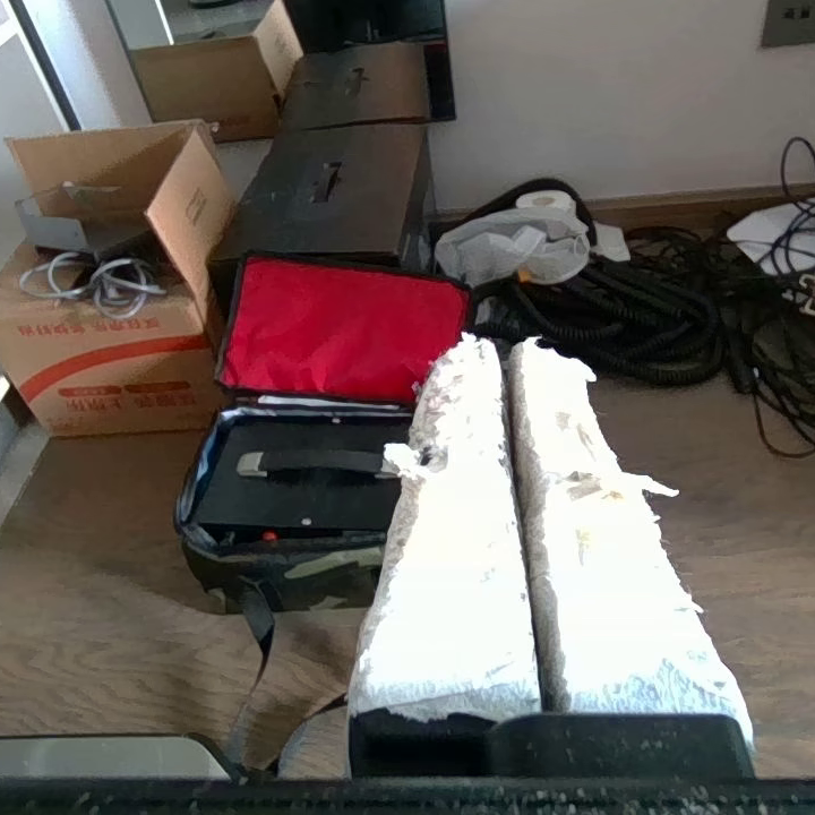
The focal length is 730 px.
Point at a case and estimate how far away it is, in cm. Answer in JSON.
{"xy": [343, 329], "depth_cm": 89.1}
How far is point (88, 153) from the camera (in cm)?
104.9
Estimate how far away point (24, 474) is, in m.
1.055
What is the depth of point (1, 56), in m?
1.110
